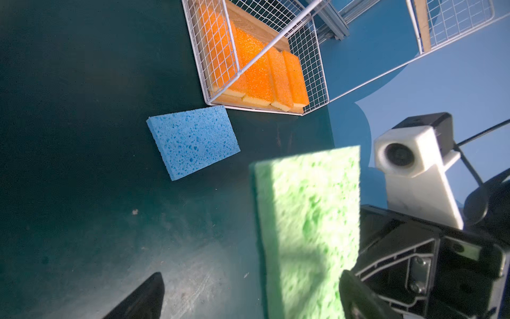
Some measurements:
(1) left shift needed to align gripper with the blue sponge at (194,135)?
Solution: yes
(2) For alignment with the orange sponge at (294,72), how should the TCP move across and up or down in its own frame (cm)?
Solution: right: 10.6 cm, up: 9.7 cm
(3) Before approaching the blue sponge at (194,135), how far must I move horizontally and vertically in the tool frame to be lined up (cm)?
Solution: left: 7.4 cm, up: 2.3 cm
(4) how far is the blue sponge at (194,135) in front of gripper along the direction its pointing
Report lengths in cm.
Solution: 17.2 cm
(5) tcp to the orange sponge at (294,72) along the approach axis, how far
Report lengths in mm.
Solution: 407 mm
